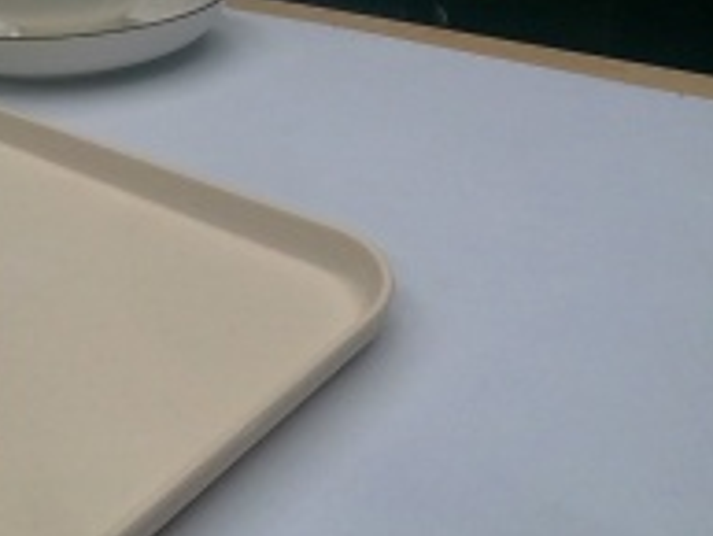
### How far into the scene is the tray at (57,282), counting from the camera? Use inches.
9.3

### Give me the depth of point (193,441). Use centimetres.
18.4

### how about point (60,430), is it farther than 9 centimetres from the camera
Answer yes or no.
Yes

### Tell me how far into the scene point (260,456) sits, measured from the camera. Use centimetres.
18.4

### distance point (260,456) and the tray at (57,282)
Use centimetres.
9.4

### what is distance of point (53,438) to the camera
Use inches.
7.2

